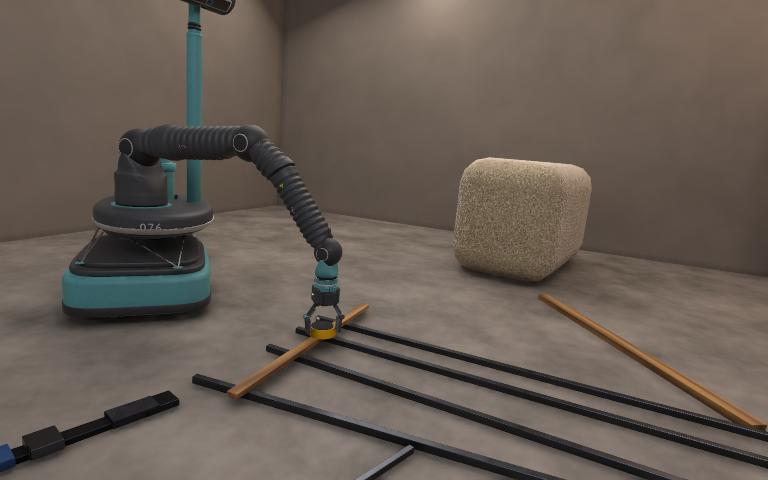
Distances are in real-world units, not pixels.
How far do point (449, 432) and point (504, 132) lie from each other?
2695 mm

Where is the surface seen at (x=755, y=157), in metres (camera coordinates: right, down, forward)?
(2.236, -0.497, 2.754)

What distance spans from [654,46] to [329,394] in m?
3.00

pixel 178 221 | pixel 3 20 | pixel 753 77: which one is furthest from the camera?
pixel 753 77

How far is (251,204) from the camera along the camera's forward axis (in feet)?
12.45

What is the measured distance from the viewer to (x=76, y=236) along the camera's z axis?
7.801 feet

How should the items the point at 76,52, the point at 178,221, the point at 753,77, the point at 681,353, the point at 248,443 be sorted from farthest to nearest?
the point at 753,77
the point at 76,52
the point at 681,353
the point at 178,221
the point at 248,443

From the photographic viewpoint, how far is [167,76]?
285.4 centimetres

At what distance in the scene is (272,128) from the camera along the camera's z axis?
3.90 meters

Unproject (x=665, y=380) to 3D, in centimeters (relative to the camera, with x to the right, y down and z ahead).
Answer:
(80.1, 40.0, 130.1)

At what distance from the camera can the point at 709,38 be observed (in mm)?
2753

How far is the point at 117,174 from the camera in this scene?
1.41m

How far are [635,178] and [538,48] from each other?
108.8 centimetres

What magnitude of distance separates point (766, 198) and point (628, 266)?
0.92 m

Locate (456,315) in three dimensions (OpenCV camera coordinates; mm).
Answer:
(267, 278, 1685)

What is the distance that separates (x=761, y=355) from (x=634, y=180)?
1704 mm

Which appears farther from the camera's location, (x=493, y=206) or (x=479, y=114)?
(x=479, y=114)

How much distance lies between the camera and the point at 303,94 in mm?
3855

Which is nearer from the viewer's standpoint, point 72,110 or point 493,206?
point 493,206

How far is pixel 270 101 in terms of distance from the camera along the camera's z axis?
12.540ft

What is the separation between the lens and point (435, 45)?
3.38 meters

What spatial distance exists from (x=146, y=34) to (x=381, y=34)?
5.425ft

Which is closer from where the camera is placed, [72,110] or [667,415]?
[667,415]
